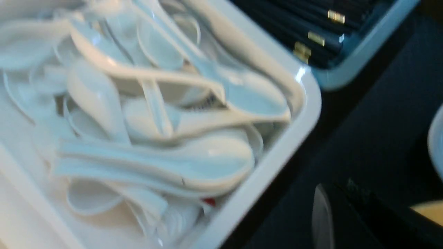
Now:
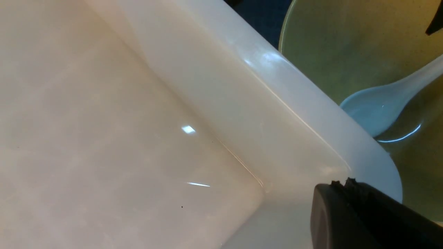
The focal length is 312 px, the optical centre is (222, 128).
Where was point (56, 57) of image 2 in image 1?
out of view
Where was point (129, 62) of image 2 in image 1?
out of view
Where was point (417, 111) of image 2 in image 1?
out of view
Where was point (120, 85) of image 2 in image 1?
out of view
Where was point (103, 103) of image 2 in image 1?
out of view
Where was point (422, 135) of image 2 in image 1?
out of view
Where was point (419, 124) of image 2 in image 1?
out of view
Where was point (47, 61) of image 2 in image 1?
out of view
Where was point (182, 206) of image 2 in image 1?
out of view
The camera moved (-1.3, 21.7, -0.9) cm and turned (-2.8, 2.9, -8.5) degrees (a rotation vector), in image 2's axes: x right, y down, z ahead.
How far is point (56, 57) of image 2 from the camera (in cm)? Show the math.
In image 1: out of view, so can't triangulate
Depth by eye: about 32.3 cm
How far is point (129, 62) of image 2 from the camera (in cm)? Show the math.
In image 1: out of view, so can't triangulate
Depth by eye: about 32.5 cm
